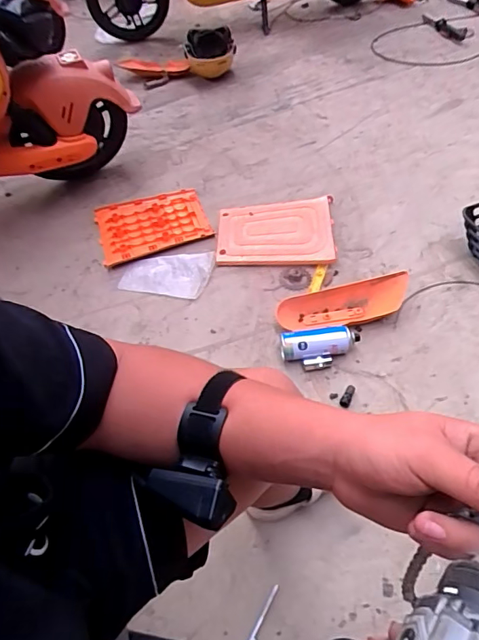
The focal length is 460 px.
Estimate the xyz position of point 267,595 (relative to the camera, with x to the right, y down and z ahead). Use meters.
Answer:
(0.050, 0.490, 0.825)

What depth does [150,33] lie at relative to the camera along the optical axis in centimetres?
225.6

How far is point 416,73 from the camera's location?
2055 millimetres

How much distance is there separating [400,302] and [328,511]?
0.56 metres

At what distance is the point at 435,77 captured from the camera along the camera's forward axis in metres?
2.03

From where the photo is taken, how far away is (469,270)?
4.269 ft

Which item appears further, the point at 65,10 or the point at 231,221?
the point at 65,10

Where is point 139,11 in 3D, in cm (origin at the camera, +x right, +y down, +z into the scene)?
(-44.5, -136.9, 206.4)

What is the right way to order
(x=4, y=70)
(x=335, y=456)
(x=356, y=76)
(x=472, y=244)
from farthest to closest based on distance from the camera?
1. (x=356, y=76)
2. (x=472, y=244)
3. (x=4, y=70)
4. (x=335, y=456)

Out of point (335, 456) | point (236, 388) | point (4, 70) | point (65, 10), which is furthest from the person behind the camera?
point (65, 10)

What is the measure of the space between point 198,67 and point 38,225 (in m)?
0.97

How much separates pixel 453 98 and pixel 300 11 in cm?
108.4

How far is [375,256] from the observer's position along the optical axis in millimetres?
1354

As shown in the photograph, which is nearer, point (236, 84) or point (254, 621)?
point (254, 621)

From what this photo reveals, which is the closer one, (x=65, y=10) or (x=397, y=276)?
(x=397, y=276)

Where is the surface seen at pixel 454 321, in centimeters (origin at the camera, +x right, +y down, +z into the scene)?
(55.7, 0.4, 120.0)

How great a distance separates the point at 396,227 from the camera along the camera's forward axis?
1.43m

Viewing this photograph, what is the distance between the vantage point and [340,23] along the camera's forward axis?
7.785 feet

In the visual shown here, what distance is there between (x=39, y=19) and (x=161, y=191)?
58.7 cm

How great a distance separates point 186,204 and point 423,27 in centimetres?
173.6

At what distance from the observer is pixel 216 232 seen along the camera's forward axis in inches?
56.21

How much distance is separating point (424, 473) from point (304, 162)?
1533 mm

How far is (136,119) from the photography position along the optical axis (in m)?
1.86
